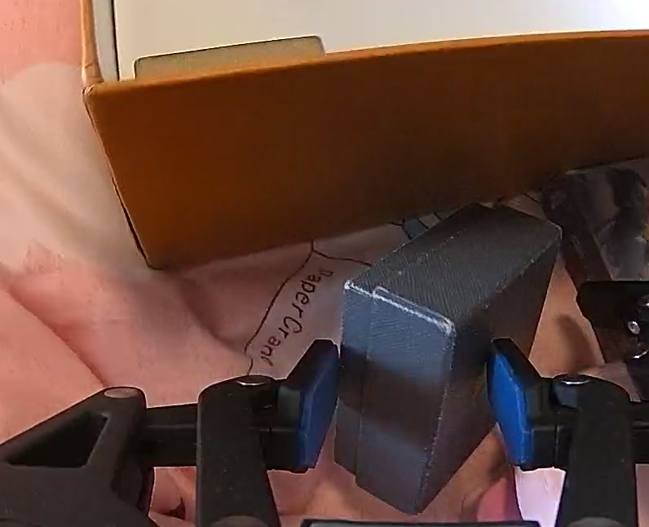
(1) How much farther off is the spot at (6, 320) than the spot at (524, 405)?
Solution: 5.9 cm
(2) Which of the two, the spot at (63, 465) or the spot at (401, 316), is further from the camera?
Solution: the spot at (401, 316)
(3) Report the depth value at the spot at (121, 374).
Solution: 18.6 cm
